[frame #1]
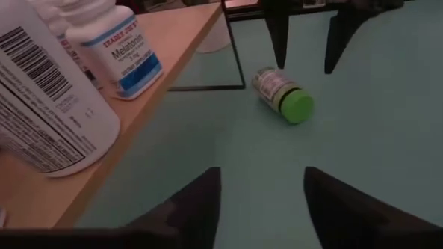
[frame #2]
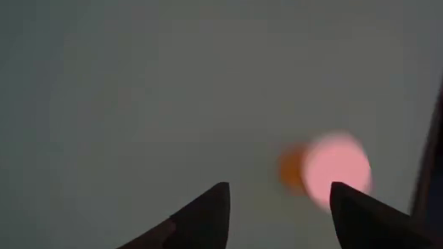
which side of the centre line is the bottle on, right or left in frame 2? right
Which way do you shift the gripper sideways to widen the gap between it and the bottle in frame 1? right
